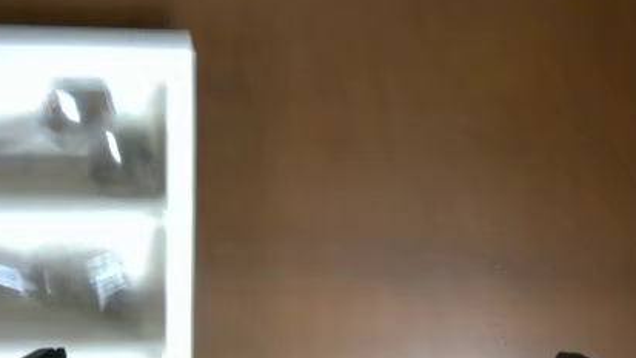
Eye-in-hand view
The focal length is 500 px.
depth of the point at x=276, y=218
about 39.9 centimeters
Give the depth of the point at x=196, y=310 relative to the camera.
about 39.6 centimeters
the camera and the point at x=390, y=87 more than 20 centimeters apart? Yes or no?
yes
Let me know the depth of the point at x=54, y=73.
about 37.5 centimeters
